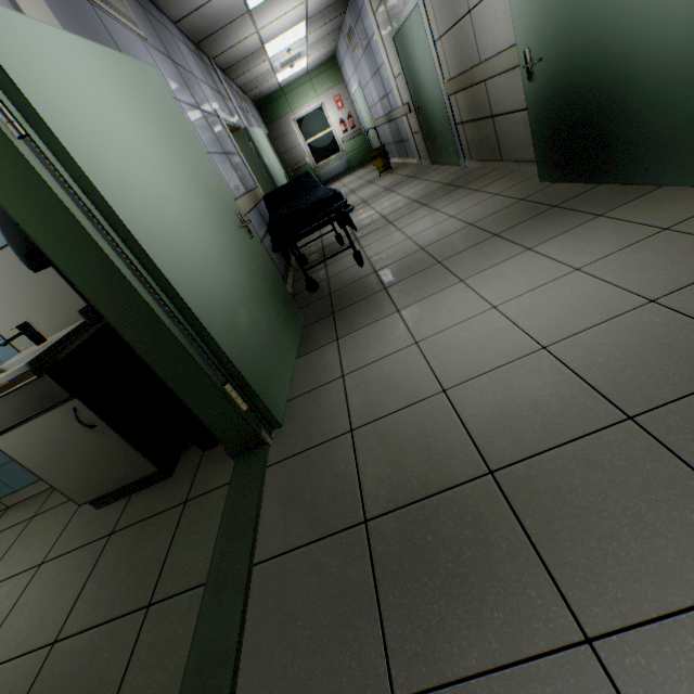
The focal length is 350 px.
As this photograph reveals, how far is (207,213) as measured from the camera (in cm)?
216

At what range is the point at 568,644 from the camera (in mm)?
828

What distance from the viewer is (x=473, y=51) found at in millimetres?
3828

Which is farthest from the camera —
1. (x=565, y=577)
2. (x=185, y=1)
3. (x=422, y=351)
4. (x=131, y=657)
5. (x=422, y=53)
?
(x=422, y=53)

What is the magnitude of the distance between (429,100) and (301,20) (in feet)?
11.8

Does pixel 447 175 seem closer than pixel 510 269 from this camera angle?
No

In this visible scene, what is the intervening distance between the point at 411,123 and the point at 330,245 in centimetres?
375

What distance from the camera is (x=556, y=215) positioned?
2.66m

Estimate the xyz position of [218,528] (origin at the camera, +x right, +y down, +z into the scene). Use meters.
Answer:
(-0.60, 0.85, 1.62)

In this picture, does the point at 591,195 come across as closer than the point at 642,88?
No

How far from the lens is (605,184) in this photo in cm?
271

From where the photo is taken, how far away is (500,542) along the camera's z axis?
1062 millimetres

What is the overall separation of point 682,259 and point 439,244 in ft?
5.98

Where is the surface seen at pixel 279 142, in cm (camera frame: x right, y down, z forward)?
(-238, -719, 1221)

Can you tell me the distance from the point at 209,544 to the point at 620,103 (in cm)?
350

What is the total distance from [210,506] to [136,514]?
59 centimetres

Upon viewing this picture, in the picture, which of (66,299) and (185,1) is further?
(185,1)

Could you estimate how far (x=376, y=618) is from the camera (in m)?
1.05

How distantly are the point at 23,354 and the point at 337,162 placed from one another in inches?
497

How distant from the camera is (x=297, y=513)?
4.90 ft

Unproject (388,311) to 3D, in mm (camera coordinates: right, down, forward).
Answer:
(315, -266, 2621)

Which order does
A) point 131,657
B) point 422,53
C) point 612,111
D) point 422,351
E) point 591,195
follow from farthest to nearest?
point 422,53
point 591,195
point 612,111
point 422,351
point 131,657

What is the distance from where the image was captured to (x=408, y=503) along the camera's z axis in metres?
1.30
